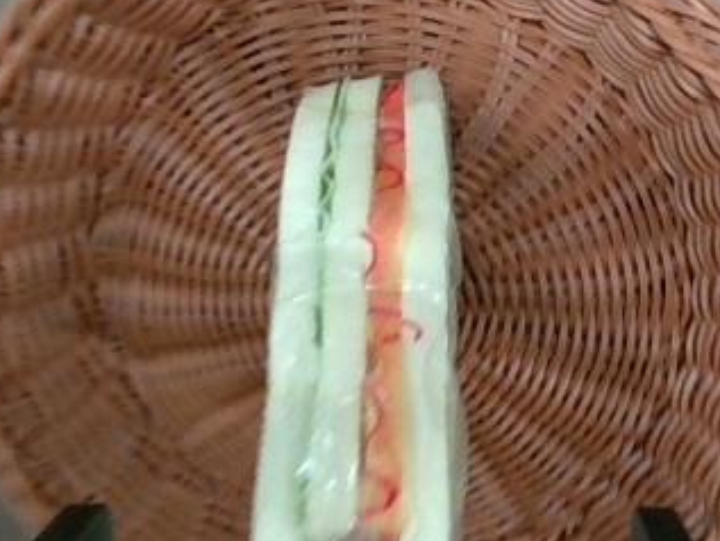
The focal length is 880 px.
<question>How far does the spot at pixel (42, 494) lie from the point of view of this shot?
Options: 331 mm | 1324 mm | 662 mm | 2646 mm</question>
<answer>331 mm</answer>
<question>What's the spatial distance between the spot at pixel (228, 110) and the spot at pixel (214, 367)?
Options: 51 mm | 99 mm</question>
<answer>99 mm</answer>
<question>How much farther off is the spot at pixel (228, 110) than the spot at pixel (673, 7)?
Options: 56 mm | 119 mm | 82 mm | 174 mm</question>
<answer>82 mm</answer>
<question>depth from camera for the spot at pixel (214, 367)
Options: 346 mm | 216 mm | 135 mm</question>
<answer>346 mm</answer>
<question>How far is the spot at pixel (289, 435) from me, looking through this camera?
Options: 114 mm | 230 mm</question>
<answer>230 mm</answer>
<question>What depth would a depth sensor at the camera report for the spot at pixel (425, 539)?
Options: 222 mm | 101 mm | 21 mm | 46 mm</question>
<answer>222 mm</answer>
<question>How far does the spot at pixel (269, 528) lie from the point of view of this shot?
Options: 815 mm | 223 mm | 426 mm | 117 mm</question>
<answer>223 mm</answer>
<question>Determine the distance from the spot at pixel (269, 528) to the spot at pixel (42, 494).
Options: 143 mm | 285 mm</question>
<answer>143 mm</answer>
